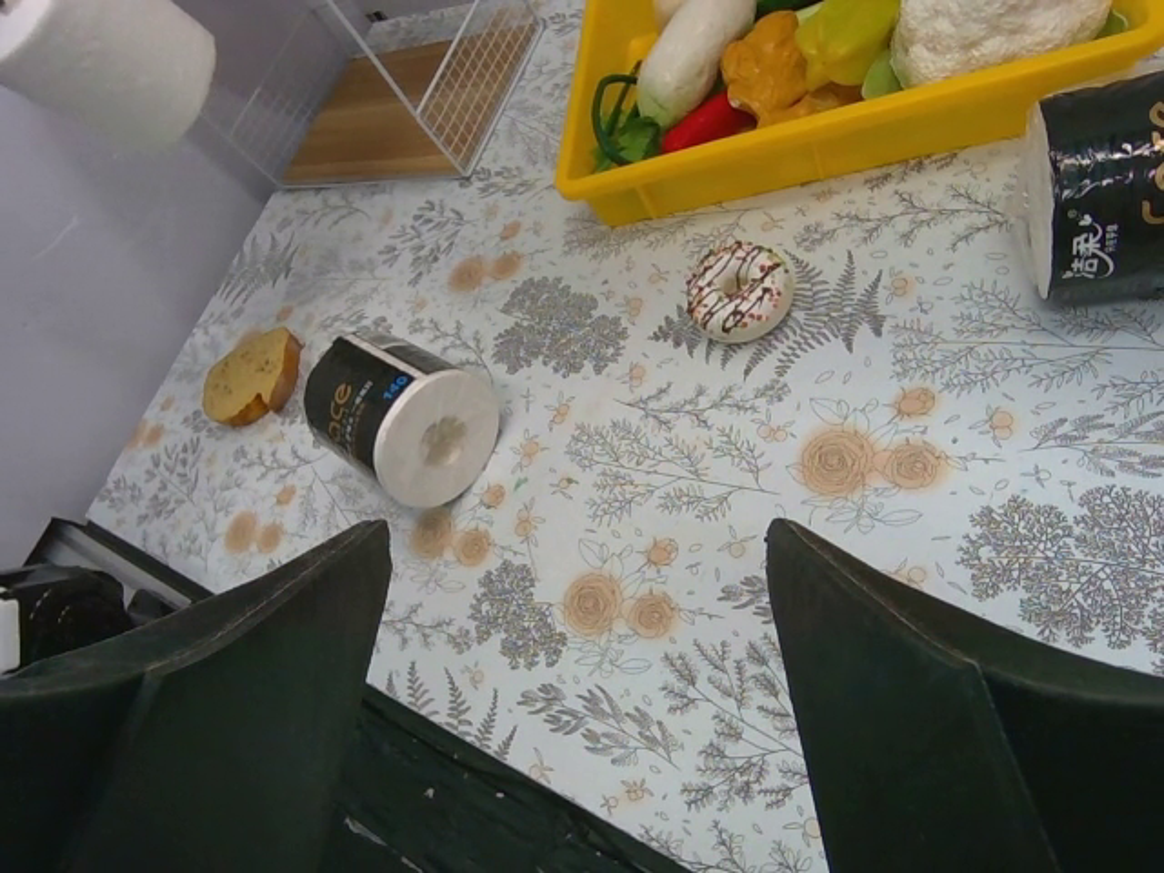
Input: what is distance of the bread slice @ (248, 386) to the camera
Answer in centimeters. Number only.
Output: 67.1
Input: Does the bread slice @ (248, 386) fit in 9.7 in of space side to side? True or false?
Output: true
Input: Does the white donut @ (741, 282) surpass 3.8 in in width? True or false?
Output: false
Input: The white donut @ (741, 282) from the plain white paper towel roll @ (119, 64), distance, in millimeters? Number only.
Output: 448
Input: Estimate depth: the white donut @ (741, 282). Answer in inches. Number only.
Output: 18.2
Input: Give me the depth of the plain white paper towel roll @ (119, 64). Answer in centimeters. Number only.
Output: 48.4
